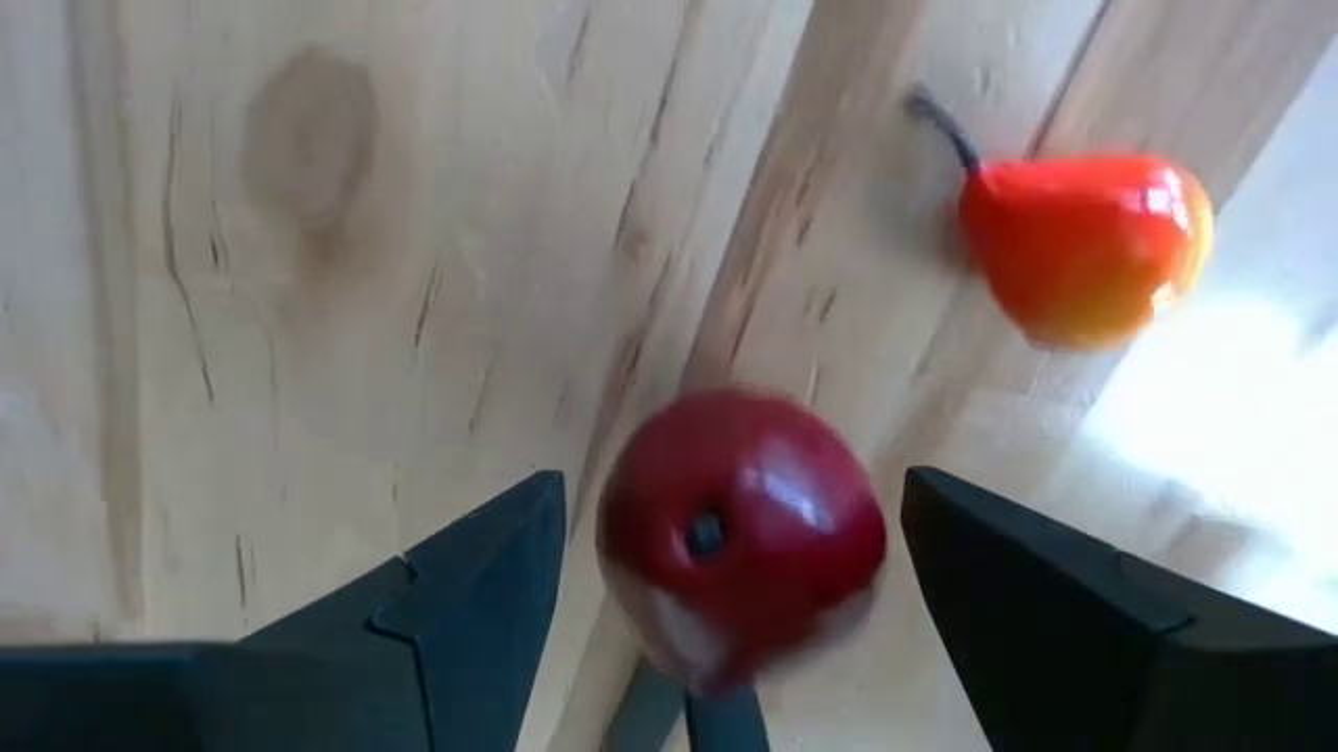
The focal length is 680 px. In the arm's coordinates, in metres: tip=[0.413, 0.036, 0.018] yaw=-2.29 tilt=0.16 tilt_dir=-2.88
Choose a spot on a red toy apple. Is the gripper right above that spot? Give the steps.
Red toy apple: pixel (736, 531)
Where the gripper would land: (746, 489)
Error right in the picture ≈ -0.005 m
Error up in the picture ≈ 0.004 m
Picture right, in the arm's axes = (cos(yaw), sin(yaw)) = (cos(-2.29), sin(-2.29)) = (-0.659, -0.752)
Picture up, in the arm's axes = (-sin(yaw), cos(yaw)) = (0.752, -0.659)
Move = error right × picture right + error up × picture up = -0.005 × (-0.659, -0.752) + 0.004 × (0.752, -0.659) = (0.006, 0.001) m
Goal = tip + move = (0.413, 0.036) + (0.006, 0.001) = (0.419, 0.037) m
Length of the move = √(0.006² + 0.001²) = 0.006 m
Lined up (within 0.02 m)? 0.006 < 0.02, so yes
